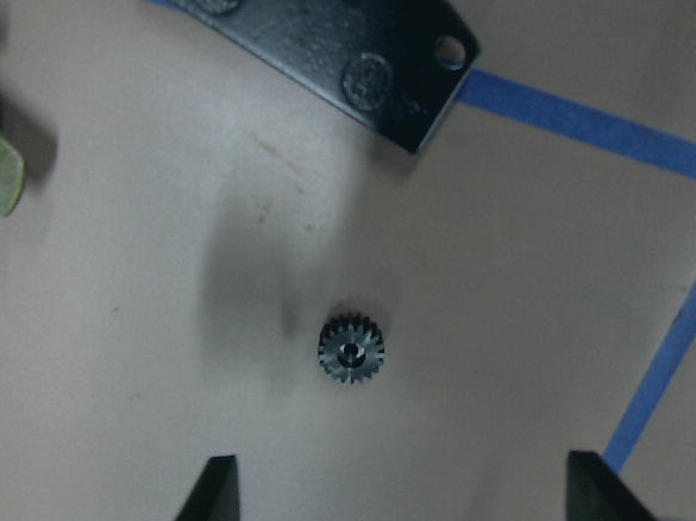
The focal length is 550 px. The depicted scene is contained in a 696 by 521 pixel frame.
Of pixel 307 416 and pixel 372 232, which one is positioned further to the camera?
pixel 307 416

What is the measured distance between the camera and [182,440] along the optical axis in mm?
200

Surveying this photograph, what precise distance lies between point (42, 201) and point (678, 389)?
225 millimetres

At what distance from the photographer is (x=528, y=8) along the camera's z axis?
0.16m

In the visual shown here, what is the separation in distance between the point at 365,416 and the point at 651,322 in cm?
10.4

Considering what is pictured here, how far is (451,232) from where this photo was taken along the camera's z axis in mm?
176

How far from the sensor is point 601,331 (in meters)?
0.19

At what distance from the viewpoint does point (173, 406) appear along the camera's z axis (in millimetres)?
195

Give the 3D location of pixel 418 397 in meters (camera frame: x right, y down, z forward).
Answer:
(0.025, 0.049, 0.195)

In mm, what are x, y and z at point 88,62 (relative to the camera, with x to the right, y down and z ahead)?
(-74, -57, 159)

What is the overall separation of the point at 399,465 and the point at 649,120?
14.4 cm

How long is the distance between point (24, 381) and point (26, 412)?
12 millimetres

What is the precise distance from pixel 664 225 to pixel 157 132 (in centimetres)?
16.1

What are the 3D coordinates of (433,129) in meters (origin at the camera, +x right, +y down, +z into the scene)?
(0.026, -0.040, 0.166)

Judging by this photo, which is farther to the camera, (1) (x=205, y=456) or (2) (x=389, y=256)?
(1) (x=205, y=456)

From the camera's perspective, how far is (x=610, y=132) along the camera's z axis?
0.548ft

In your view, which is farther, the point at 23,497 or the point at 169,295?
the point at 23,497

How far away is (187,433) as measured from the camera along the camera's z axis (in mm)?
199

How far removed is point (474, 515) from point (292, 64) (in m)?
0.18

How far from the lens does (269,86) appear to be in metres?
0.16

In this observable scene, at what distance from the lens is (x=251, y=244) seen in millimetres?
177
